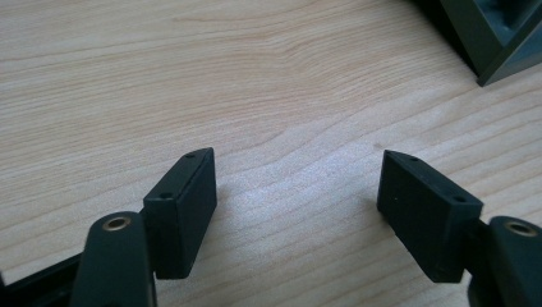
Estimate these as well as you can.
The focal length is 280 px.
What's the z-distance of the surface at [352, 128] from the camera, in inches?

5.0 in

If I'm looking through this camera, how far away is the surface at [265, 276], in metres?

0.095 m

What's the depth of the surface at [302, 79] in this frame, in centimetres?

14.0 cm

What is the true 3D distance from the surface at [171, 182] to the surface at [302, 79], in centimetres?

9.2 cm

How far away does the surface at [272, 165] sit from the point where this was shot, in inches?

4.6 in

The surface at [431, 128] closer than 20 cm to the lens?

yes

